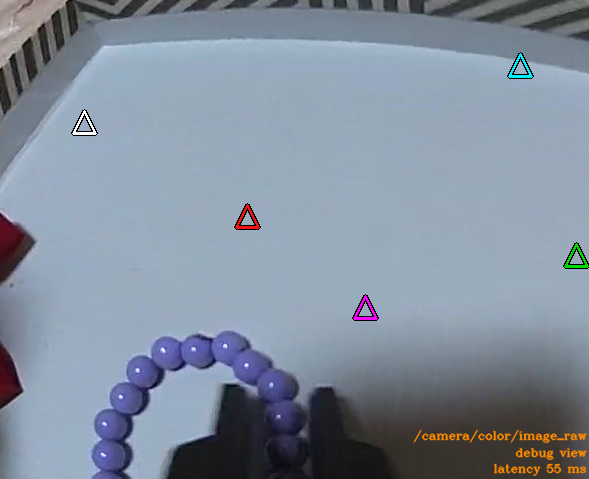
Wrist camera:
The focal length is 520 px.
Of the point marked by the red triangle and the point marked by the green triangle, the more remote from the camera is the point marked by the red triangle.
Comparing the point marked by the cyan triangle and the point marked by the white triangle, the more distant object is the point marked by the white triangle.
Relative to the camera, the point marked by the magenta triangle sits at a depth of fourteen centimetres.
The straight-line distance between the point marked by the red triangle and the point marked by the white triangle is eleven centimetres.
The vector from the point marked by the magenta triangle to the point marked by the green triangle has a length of seven centimetres.
